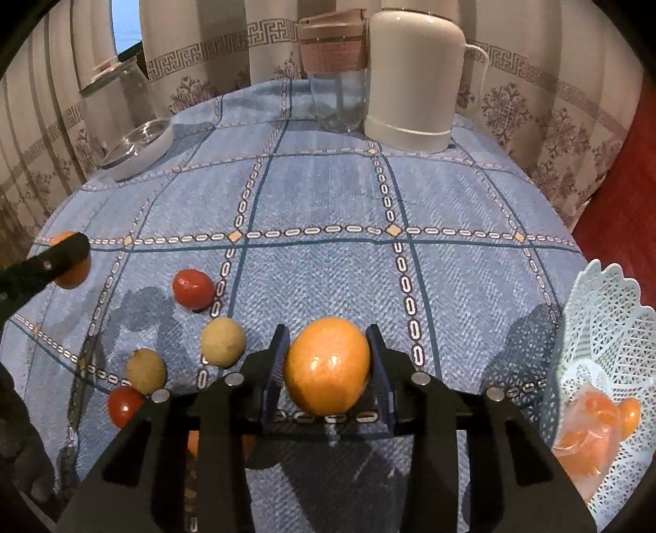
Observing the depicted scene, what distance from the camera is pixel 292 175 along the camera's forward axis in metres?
0.234

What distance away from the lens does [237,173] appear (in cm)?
24.5

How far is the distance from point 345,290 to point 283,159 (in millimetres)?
174

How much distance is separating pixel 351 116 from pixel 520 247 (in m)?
0.279

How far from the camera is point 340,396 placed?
0.299 feet

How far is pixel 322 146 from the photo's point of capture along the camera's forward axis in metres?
0.274

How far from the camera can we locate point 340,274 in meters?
0.166

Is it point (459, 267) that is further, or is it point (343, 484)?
point (459, 267)

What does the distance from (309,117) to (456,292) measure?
1.099 feet

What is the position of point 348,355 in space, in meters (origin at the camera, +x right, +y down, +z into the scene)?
(0.009, 0.035, 0.097)

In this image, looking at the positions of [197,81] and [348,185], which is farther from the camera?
[197,81]

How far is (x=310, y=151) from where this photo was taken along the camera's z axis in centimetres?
26.5

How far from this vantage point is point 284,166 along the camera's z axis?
9.72 inches

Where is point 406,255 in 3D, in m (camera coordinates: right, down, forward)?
(0.058, -0.010, 0.173)

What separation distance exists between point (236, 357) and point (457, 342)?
0.423 feet

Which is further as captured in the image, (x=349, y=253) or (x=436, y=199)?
(x=436, y=199)

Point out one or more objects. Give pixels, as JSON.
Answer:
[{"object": "basket", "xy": [607, 348]}]

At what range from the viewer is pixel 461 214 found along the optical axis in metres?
0.197
